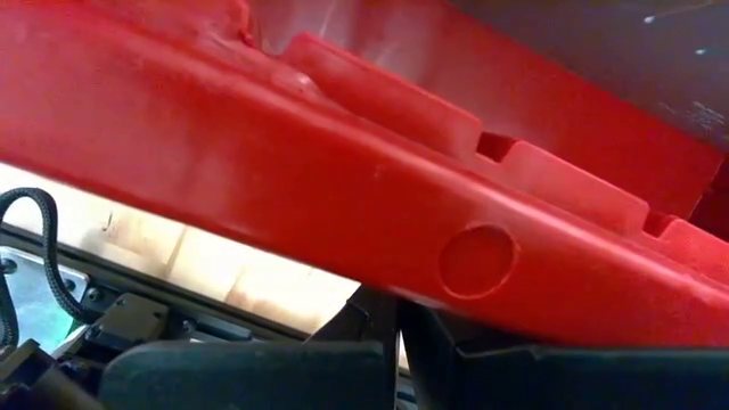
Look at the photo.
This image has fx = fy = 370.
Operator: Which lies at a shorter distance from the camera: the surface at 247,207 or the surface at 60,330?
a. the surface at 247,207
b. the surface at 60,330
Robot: a
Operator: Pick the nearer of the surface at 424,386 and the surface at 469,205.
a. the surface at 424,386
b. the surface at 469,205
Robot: b
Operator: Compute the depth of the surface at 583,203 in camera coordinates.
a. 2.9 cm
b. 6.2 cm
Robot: b
